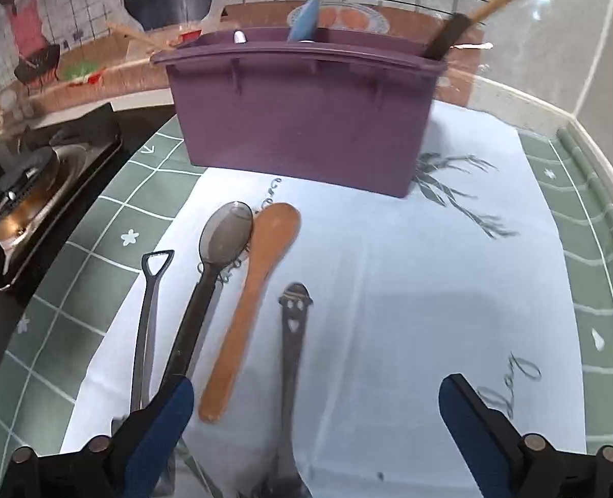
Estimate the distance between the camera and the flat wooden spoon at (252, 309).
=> 6.6in
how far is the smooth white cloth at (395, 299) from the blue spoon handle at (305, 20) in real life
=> 8.0in
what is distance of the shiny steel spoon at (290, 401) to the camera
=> 5.3in
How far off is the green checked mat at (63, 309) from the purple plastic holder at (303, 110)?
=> 8.2in
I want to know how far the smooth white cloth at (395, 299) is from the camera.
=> 6.7in
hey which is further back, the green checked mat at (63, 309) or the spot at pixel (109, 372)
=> The green checked mat at (63, 309)
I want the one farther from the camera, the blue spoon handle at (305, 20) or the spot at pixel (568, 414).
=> The blue spoon handle at (305, 20)
